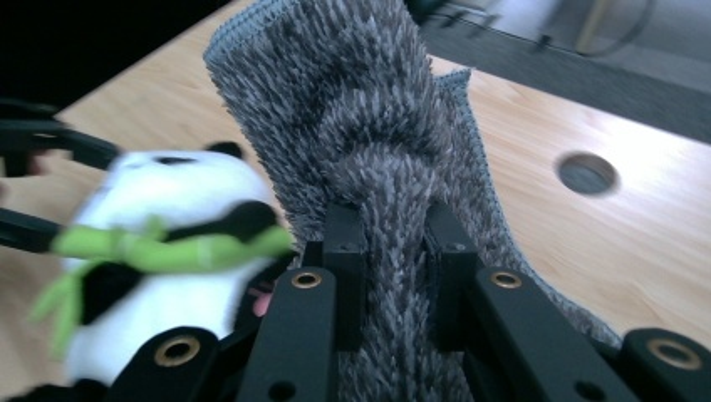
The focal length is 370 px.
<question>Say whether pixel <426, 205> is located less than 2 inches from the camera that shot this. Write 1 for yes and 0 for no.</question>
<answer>0</answer>
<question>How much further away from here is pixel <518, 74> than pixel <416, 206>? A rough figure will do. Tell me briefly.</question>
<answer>50 inches behind.</answer>
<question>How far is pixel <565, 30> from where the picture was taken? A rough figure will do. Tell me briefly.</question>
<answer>Roughly 58 inches.</answer>
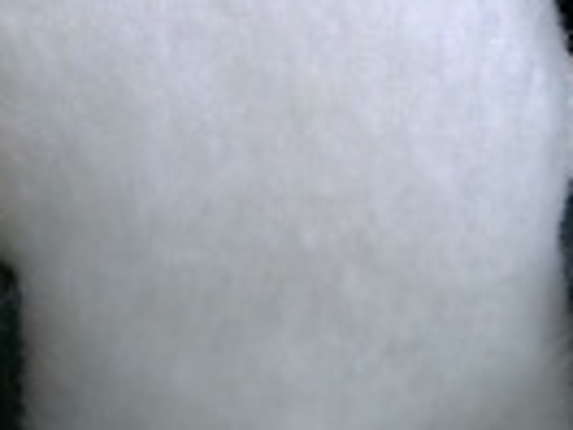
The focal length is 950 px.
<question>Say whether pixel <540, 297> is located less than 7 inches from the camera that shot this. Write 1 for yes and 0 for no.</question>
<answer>1</answer>
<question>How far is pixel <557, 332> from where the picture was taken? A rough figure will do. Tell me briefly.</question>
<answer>Roughly 3 inches.</answer>
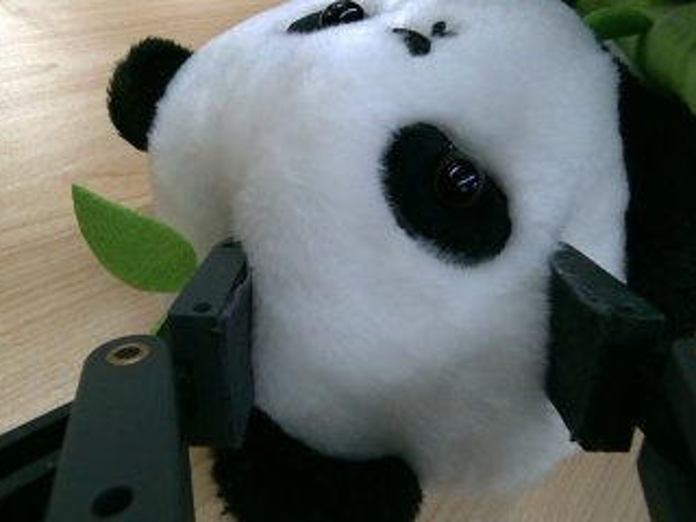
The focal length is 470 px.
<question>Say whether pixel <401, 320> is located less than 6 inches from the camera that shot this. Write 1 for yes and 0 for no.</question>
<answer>1</answer>
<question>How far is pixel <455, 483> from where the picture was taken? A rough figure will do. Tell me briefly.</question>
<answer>Roughly 4 inches.</answer>
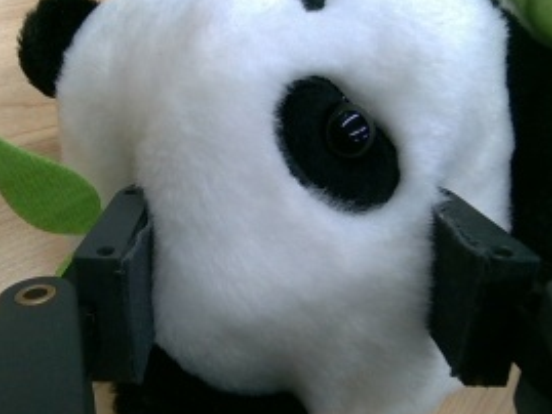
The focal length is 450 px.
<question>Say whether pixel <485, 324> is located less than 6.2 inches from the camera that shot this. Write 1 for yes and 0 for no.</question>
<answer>1</answer>
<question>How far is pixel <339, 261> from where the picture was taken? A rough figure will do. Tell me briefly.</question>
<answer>Roughly 3 inches.</answer>
